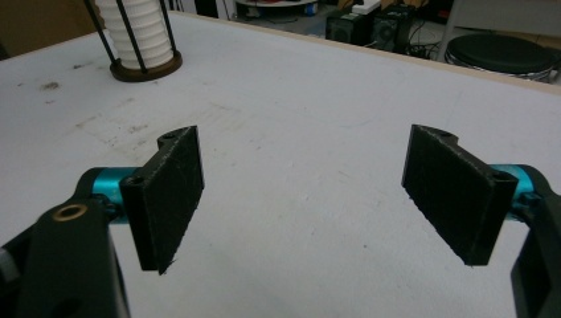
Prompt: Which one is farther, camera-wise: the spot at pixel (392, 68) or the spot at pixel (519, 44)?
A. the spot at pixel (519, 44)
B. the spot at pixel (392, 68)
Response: A

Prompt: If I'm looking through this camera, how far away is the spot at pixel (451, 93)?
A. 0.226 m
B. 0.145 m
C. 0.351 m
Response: C

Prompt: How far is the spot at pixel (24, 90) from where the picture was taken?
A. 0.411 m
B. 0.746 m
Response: A

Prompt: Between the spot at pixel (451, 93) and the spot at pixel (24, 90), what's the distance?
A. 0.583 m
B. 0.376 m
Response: A

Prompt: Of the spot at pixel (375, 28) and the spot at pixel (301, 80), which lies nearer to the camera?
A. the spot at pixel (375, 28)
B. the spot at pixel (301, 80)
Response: B

